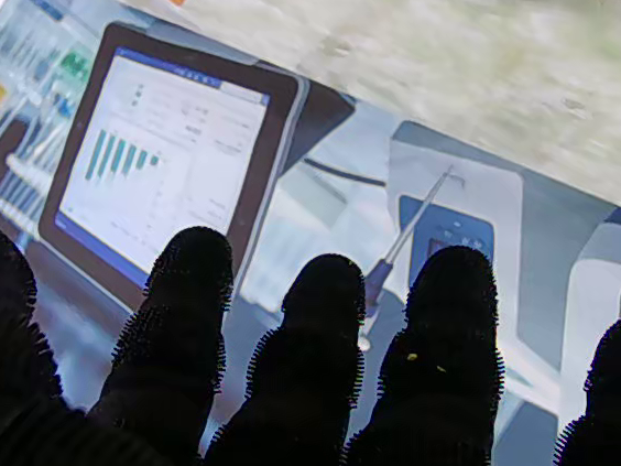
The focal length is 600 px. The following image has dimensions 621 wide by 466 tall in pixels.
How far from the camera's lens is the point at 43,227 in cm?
87.4

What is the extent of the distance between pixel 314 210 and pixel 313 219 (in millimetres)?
11

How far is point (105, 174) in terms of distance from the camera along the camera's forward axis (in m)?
0.86

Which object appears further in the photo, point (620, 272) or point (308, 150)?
point (308, 150)

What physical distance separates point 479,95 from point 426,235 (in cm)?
27.0

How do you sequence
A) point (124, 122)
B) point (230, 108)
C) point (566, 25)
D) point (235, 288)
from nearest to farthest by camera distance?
point (566, 25) → point (235, 288) → point (230, 108) → point (124, 122)

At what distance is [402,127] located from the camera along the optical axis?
700 millimetres

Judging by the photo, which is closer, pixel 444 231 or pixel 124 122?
pixel 444 231

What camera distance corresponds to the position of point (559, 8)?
0.26 meters

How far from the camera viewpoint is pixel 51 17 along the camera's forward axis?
3.352 feet

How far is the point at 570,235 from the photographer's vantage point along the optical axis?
0.60 meters

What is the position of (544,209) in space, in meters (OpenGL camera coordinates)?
(0.225, 0.023, -0.616)

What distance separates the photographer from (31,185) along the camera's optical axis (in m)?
0.91

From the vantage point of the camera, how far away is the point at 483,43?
0.32m

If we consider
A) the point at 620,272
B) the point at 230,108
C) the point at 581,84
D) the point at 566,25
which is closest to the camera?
the point at 566,25

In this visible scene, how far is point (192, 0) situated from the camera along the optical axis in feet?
1.88

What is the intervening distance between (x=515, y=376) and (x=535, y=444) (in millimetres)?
60

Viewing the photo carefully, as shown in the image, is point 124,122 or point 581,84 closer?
point 581,84

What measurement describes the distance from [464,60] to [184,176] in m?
0.52

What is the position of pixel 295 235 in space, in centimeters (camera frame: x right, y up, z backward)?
(-2.0, -0.2, -71.3)

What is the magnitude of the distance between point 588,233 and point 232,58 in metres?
0.50

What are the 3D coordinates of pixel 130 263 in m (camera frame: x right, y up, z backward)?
(-0.245, -0.041, -0.794)

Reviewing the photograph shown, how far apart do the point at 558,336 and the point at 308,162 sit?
330 millimetres
